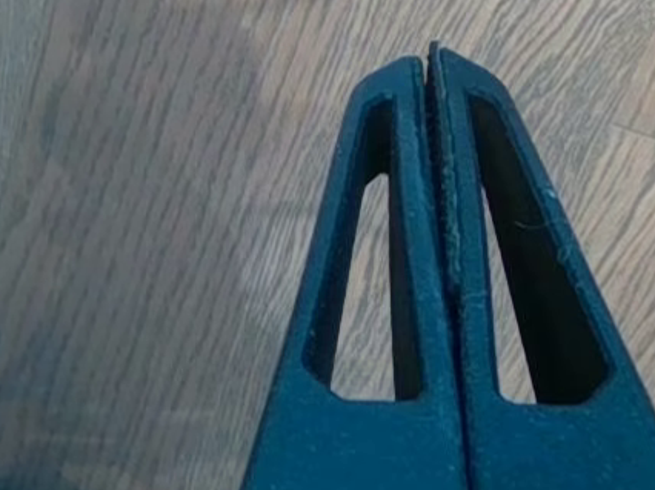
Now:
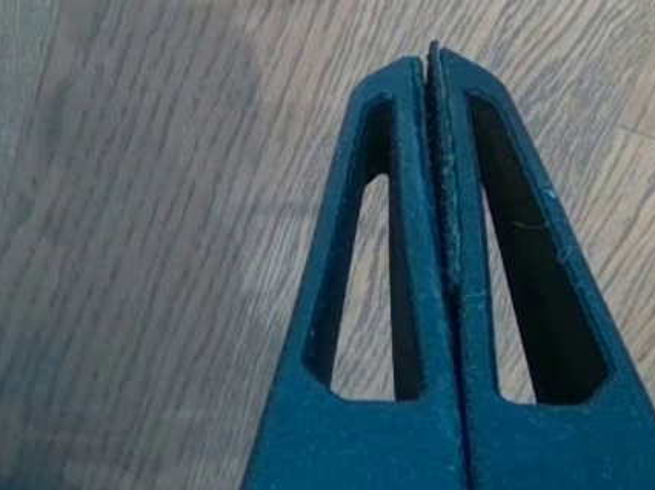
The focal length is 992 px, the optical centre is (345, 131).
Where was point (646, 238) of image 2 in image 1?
[642, 236]
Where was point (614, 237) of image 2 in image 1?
[610, 235]
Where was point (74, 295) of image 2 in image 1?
[70, 296]
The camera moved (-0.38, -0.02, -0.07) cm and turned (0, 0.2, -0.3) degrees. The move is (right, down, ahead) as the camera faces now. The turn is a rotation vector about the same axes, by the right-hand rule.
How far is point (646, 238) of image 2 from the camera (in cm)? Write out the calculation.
In image 1: (642, 236)
Lens distortion: small
With the camera's turn undone = (642, 236) rotated by (0, -0.2, 0.3) degrees = (638, 237)
Parallax in x = 638 - 646 = -8 px, too small to triangulate
Depth ≈ 45.8 cm
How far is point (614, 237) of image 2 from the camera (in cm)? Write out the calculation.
In image 1: (610, 235)
Lens distortion: small
With the camera's turn undone = (610, 235) rotated by (0, -0.2, 0.3) degrees = (606, 236)
Parallax in x = 606 - 614 = -8 px, too small to triangulate
Depth ≈ 45.7 cm
